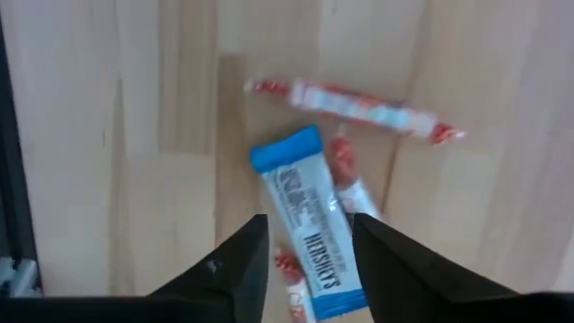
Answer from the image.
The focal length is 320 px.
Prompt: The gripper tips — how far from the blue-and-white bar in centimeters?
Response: 4.3

